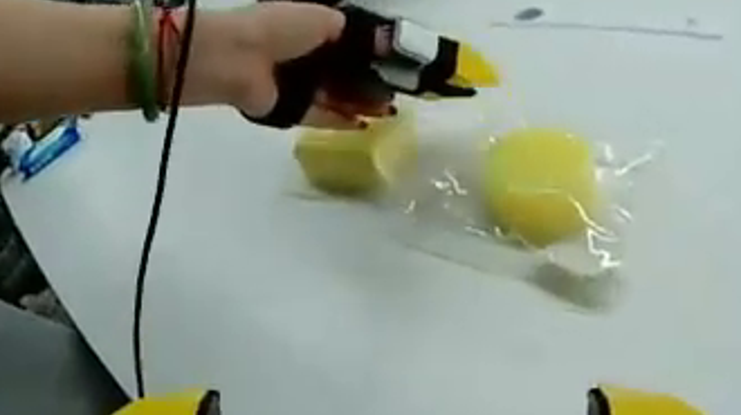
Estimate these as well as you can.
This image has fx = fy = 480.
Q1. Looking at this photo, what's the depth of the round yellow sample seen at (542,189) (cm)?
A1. 28

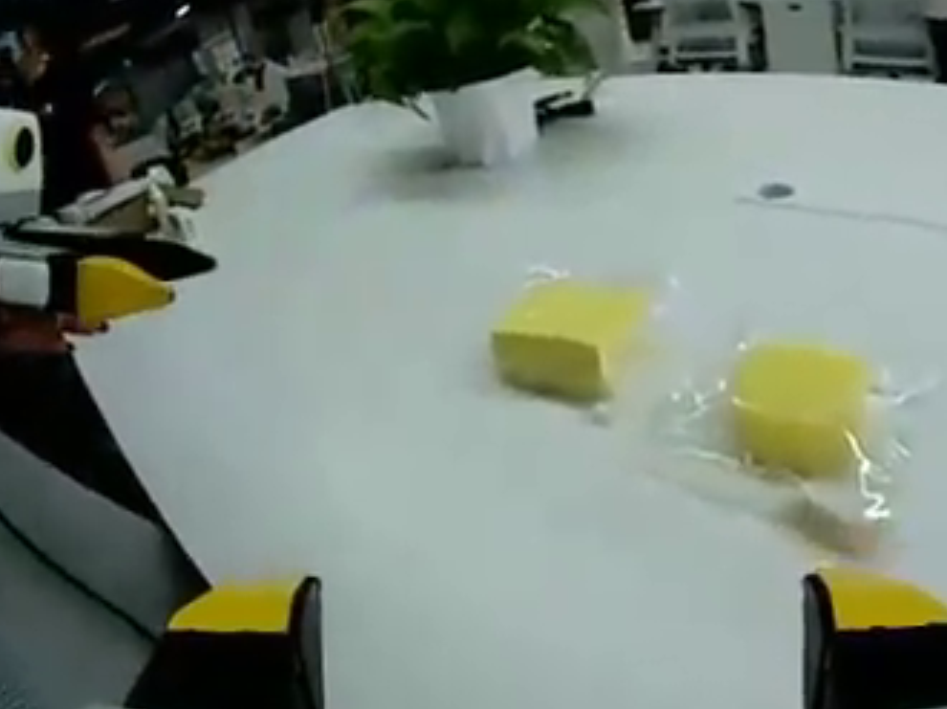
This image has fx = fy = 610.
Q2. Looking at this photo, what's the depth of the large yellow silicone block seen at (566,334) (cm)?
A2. 39

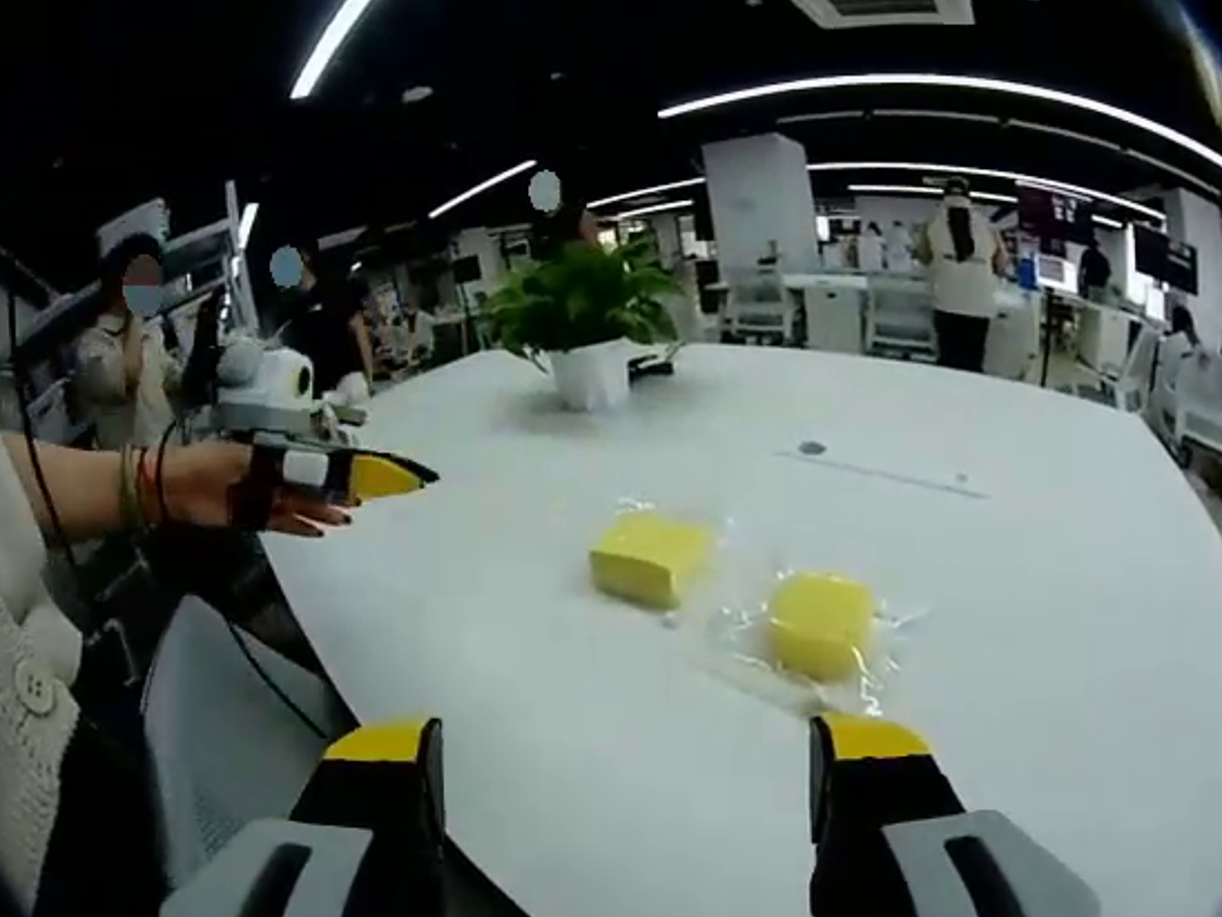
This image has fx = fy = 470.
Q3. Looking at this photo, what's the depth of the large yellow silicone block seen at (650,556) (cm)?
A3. 40

